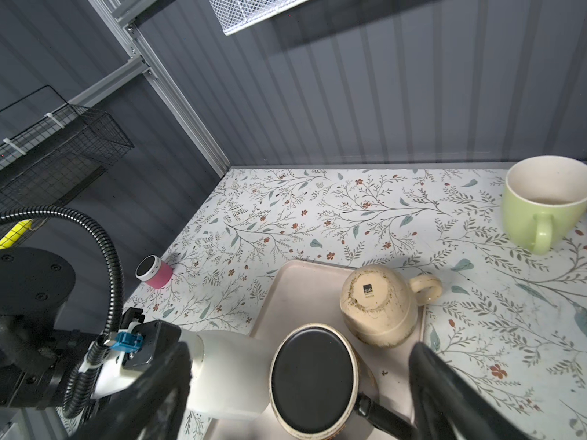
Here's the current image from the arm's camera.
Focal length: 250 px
Check whether the beige mug seen at column 379, row 300 measures more than 2.4 in from side to side. (Y/N)
=> Y
Could you check which is nearer to the camera, the beige mug seen at column 379, row 300 or the black mug seen at column 323, row 388?
=> The black mug
Give the depth of the light green mug seen at column 551, row 184 relative to the camera.
=> 13.0 in
